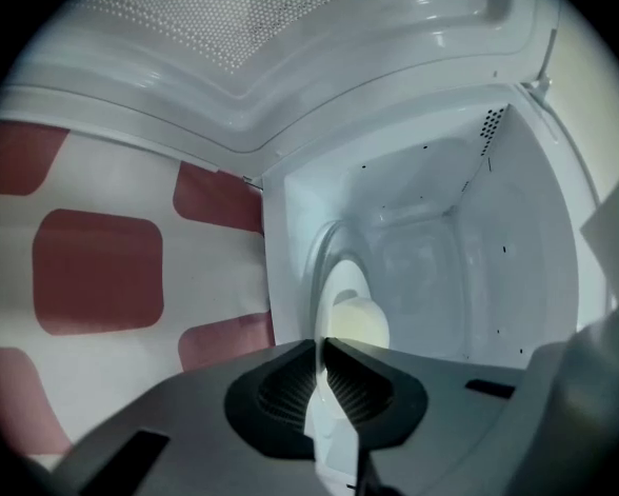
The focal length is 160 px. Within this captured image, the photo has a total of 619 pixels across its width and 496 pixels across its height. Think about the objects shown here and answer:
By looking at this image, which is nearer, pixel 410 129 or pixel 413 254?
pixel 410 129

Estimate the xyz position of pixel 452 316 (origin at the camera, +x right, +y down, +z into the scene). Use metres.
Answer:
(0.269, 0.126, 0.219)

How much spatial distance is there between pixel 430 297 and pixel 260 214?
32.3 centimetres

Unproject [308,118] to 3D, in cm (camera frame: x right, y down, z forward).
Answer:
(-0.1, -7.9, 8.3)

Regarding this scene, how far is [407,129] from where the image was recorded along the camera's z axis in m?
0.080

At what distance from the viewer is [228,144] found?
0.092m

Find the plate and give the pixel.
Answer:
(333, 293)

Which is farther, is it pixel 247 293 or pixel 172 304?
pixel 247 293

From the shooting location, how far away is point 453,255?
233mm

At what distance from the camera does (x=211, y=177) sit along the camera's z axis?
0.394 ft

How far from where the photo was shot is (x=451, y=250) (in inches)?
9.29

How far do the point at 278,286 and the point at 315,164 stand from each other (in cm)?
9.9

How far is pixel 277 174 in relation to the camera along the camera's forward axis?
128mm

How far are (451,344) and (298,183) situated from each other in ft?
1.238

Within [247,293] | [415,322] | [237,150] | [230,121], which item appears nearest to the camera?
[230,121]

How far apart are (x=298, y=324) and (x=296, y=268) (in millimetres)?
44

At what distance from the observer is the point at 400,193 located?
207 millimetres

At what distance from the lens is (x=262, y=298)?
0.139 m
